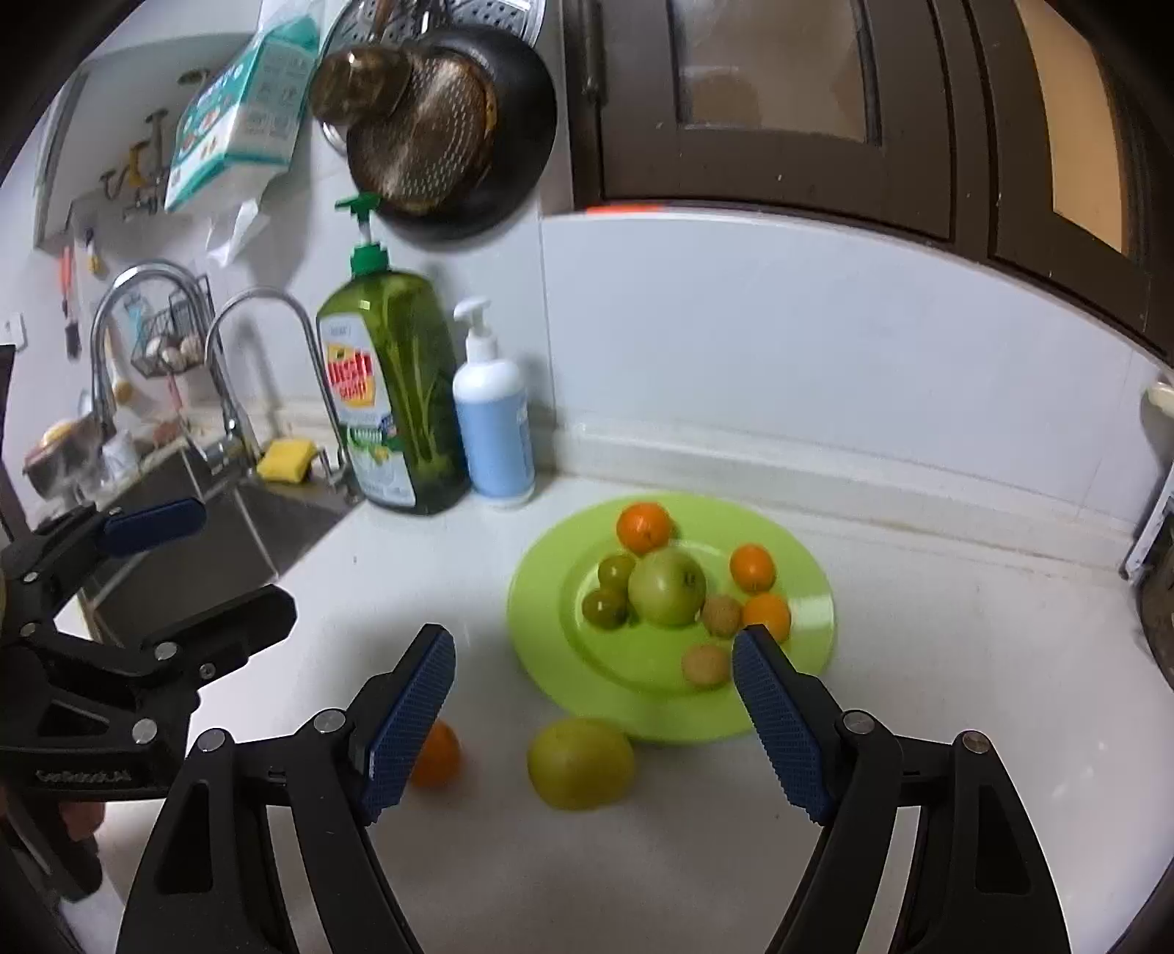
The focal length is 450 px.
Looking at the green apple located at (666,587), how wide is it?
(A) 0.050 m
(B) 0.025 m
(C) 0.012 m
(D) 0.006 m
A
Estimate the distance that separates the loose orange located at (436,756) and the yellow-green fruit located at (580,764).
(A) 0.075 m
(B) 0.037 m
A
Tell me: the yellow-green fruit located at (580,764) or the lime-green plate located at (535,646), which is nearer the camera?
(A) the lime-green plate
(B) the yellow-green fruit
B
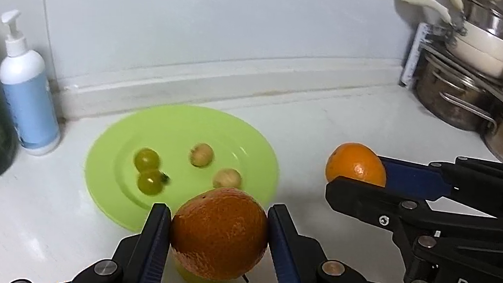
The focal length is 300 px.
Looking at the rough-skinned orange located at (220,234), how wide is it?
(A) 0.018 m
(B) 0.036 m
B
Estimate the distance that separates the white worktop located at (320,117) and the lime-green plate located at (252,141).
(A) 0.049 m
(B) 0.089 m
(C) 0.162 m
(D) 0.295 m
C
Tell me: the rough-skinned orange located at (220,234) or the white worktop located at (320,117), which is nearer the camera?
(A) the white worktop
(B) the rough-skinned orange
B
